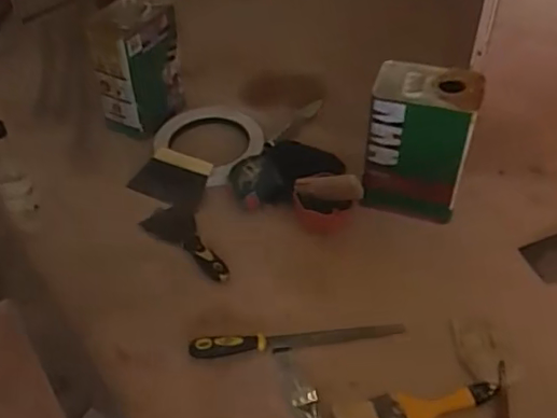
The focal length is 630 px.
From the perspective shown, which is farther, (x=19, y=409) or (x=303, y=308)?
(x=19, y=409)

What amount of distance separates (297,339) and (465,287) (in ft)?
0.85

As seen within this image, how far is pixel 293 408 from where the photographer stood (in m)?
0.81

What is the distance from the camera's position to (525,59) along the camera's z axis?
1000 millimetres

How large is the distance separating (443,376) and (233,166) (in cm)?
51.4

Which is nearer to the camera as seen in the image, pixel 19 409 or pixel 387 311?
pixel 387 311

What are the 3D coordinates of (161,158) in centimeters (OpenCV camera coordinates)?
(-21.8, -9.3, 115.7)

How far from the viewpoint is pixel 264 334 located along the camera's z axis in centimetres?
88.9

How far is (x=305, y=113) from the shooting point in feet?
4.32

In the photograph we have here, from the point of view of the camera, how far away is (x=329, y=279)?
967 millimetres

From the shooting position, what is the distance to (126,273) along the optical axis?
1.05 meters

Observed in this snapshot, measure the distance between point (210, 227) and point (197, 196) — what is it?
0.295ft

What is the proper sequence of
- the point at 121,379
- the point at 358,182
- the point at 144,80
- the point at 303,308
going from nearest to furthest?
the point at 121,379 < the point at 303,308 < the point at 358,182 < the point at 144,80

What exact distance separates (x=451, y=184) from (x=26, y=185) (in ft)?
2.24

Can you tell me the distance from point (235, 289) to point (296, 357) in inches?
6.00

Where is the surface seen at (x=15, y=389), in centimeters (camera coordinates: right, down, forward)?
(-50.4, 34.6, 118.2)

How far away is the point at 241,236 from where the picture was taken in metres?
1.05

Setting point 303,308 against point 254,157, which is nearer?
point 303,308

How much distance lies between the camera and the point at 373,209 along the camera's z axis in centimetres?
106.6

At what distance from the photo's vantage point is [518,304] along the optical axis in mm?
913

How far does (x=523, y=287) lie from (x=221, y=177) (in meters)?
0.53

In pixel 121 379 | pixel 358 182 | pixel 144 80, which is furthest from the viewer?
pixel 144 80

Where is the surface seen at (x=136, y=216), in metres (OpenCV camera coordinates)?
(-0.253, 0.012, 1.104)
